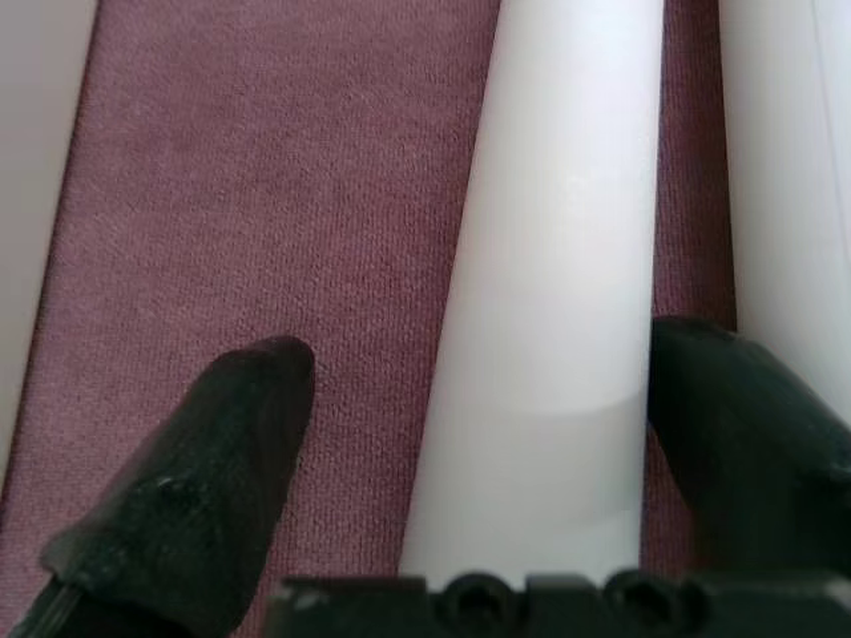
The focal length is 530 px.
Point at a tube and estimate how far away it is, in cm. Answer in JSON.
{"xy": [527, 485], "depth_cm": 7.5}
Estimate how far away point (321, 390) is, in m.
0.110
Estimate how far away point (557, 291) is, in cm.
8.3
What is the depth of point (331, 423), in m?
0.108
